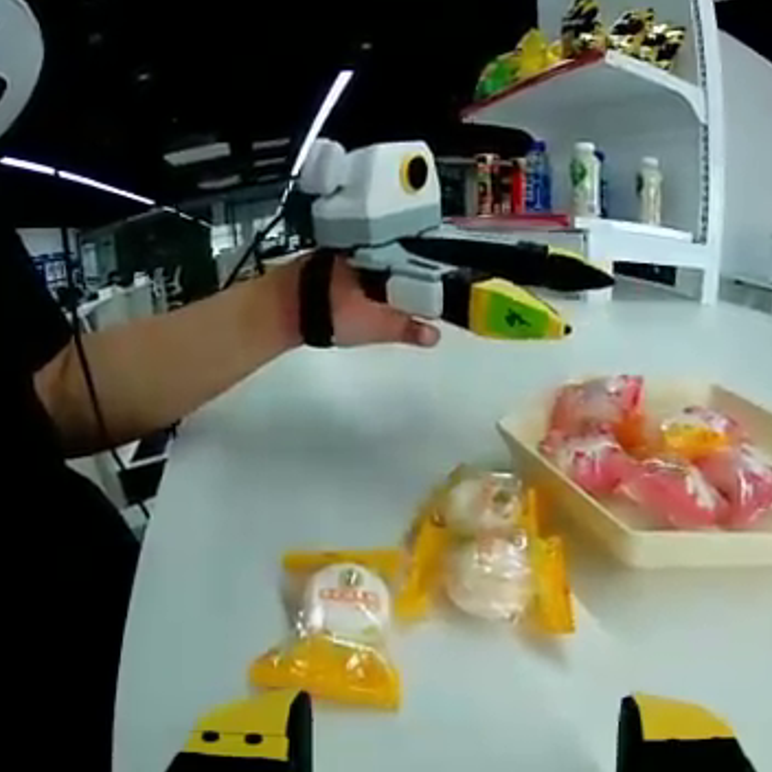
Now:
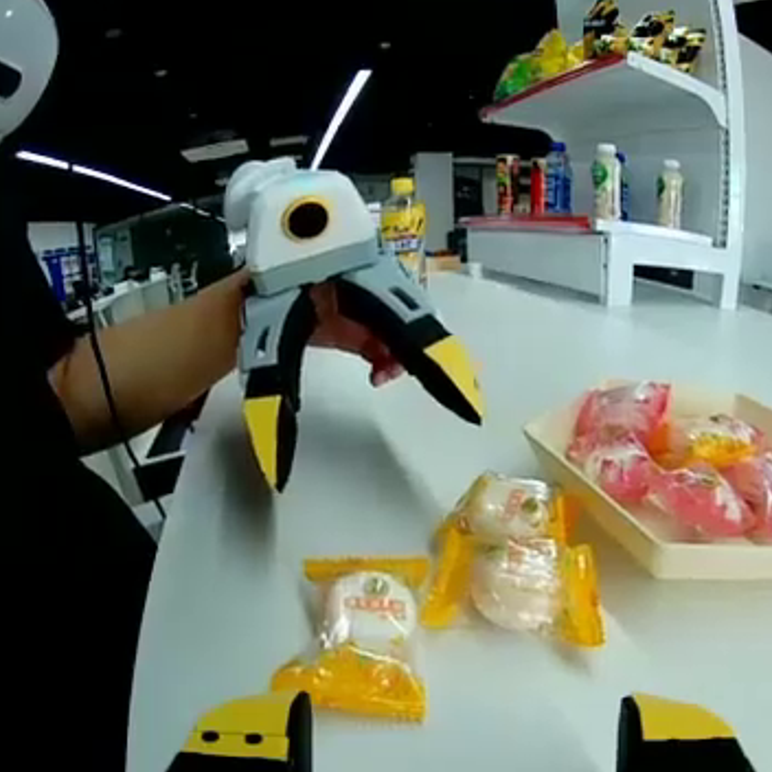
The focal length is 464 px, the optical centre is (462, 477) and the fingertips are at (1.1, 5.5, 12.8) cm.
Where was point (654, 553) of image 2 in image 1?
[626, 542]
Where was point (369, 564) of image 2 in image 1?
[345, 557]
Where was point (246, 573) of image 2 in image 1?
[226, 567]
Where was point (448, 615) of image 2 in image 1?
[421, 605]
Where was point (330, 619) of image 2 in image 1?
[305, 610]
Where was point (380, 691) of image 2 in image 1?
[355, 681]
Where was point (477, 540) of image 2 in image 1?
[449, 532]
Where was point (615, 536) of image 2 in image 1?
[587, 526]
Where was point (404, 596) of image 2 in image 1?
[377, 587]
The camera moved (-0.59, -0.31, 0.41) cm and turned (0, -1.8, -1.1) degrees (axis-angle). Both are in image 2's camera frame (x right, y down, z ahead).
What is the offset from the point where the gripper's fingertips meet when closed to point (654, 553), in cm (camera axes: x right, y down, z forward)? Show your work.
In image 1: (626, 542)
Lens distortion: too large to triangulate
Depth by eye: about 16.8 cm
Right of the camera: about 7.5 cm
Down from the camera: about 3.0 cm
Offset = (right, down, depth) - fingertips = (7.5, 3.0, 16.8) - (1.1, 5.5, 12.8) = (6.4, -2.5, 4.0) cm
Between the fingers? no
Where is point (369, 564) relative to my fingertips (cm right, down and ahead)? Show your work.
In image 1: (345, 557)
Lens distortion: too large to triangulate
Depth by eye: about 18.1 cm
Right of the camera = (x - centre x) * depth / focal length = (369 - 462) * 18.1 / 464 = -3.6 cm
Down from the camera = (y - centre y) * depth / focal length = (564 - 477) * 18.1 / 464 = 3.4 cm
Offset = (right, down, depth) - fingertips = (-3.6, 3.4, 18.1) - (1.1, 5.5, 12.8) = (-4.7, -2.1, 5.3) cm
Between the fingers? no
